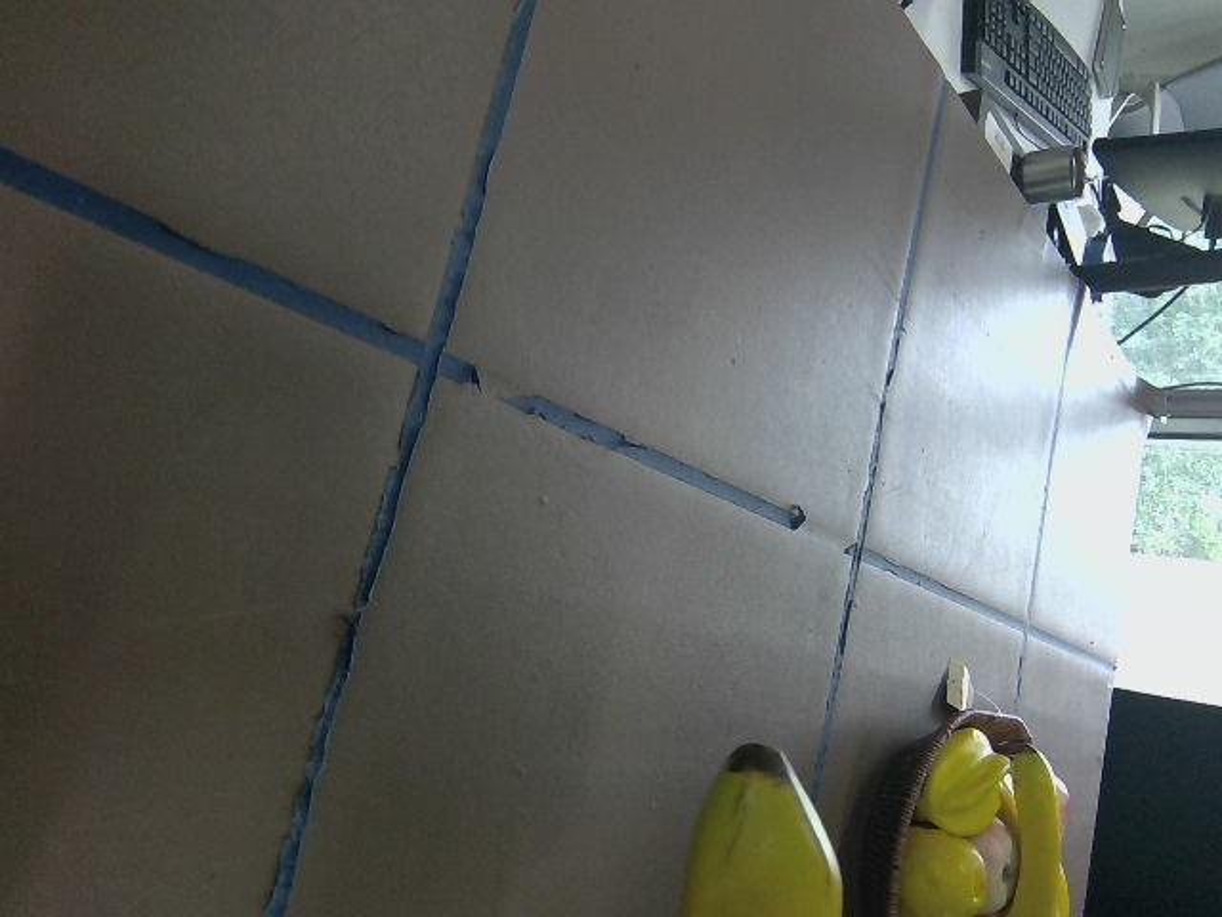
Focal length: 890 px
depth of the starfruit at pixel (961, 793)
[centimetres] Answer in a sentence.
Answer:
Measured from the camera, the starfruit at pixel (961, 793) is 65.7 centimetres away.
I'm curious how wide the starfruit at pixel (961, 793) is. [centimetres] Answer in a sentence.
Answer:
For the starfruit at pixel (961, 793), the width is 5.6 centimetres.
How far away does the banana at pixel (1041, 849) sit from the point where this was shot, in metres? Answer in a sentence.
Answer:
Along the camera's viewing axis, the banana at pixel (1041, 849) is 0.685 metres out.
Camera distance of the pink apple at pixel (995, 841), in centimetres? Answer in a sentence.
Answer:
The pink apple at pixel (995, 841) has a depth from the camera of 67.9 centimetres.
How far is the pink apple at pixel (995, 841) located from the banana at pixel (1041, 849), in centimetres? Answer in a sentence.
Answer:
Between the pink apple at pixel (995, 841) and the banana at pixel (1041, 849), the distance is 4.0 centimetres.
